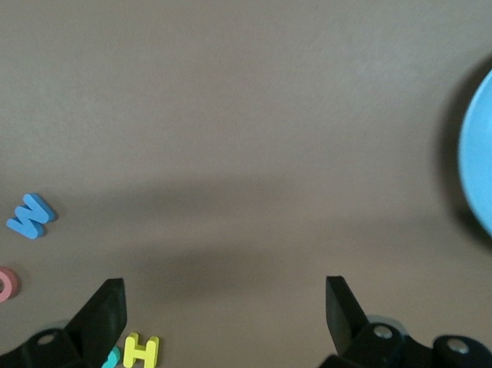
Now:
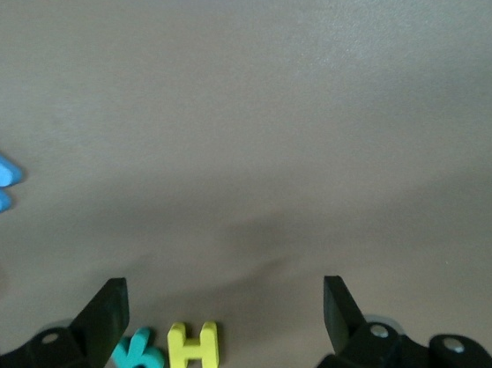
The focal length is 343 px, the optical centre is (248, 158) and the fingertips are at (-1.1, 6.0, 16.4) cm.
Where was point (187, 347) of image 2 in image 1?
[137, 350]
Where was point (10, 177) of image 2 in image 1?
[47, 217]
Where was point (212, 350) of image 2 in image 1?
[153, 355]
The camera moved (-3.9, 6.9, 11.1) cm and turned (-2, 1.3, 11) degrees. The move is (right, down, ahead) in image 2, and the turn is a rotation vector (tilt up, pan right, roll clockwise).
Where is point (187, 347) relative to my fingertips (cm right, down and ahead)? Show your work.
Match in image 1: (137, 350)
Lens distortion: small, but the point shifts too little to triangulate reliably
Estimated depth: about 21.0 cm
Right of the camera = (x - centre x) * depth / focal length = (187 - 248) * 21.0 / 343 = -3.7 cm
Down from the camera = (y - centre y) * depth / focal length = (347 - 158) * 21.0 / 343 = 11.6 cm
Offset = (right, down, depth) - fingertips = (-3.7, 11.6, 21.0) - (-1.1, 6.0, 16.4) = (-2.6, 5.6, 4.6) cm
Is that point where the fingertips would close? no
